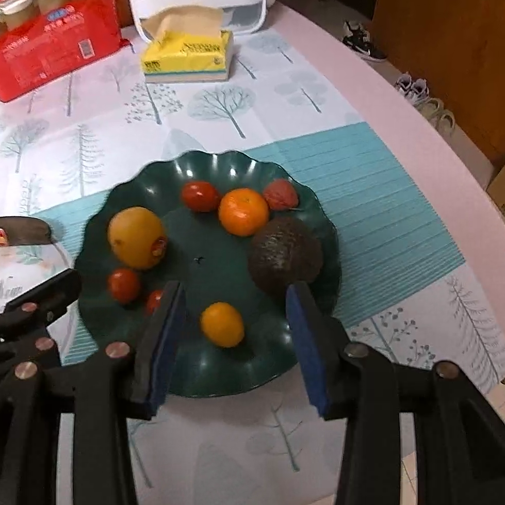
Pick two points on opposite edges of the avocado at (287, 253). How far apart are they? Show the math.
Physical size ~ 6.0 cm
Edge pixels: (253, 282), (312, 233)
Size in pixels = sqrt((312 - 253)**2 + (282 - 233)**2) = 77 px
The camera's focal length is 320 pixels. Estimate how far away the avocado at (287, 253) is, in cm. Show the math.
Depth = focal length * physical size / size in pixels = 320 * 6.0 / 77 = 24.9 cm
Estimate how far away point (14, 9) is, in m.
0.36
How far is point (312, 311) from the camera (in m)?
0.10
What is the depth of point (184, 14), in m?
0.40
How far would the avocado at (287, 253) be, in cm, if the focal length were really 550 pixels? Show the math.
Depth = focal length * physical size / size in pixels = 550 * 6.0 / 77 = 42.9 cm
